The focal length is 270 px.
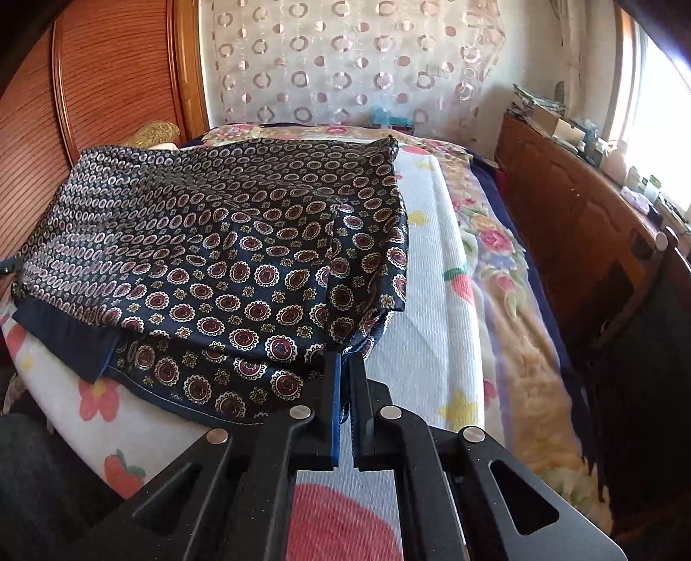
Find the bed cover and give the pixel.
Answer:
[431, 260]

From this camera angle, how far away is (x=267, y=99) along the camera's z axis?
163.9 cm

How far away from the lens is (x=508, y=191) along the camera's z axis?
1470 mm

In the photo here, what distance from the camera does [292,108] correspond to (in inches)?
66.48

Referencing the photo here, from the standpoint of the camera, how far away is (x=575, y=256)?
860 mm

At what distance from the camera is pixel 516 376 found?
1.442 ft

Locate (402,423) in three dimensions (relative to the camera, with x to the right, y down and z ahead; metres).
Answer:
(0.017, 0.037, 0.071)

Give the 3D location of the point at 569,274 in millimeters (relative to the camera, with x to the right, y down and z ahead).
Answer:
(1017, -92, 901)

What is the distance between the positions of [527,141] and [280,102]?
176.3 cm

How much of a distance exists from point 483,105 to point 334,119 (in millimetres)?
1125

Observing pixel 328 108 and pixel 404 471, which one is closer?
pixel 404 471

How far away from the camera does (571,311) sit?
87.9 cm

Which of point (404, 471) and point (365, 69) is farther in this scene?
point (365, 69)

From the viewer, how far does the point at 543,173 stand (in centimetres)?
105.4

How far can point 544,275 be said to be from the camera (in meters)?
1.097

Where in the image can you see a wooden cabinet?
(582,225)

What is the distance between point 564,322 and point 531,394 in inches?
32.25

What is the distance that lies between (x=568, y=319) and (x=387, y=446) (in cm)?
130.0

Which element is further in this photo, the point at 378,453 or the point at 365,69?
the point at 365,69
